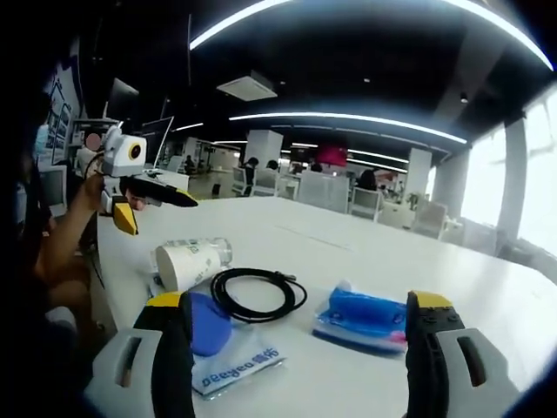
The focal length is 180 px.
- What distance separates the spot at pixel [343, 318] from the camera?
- approx. 21.2 cm
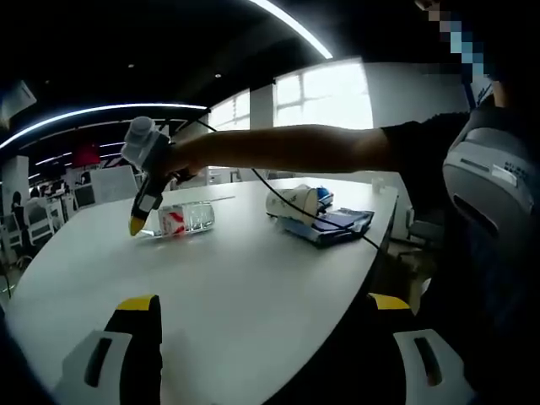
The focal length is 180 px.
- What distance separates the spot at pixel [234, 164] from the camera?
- approx. 27.1 cm
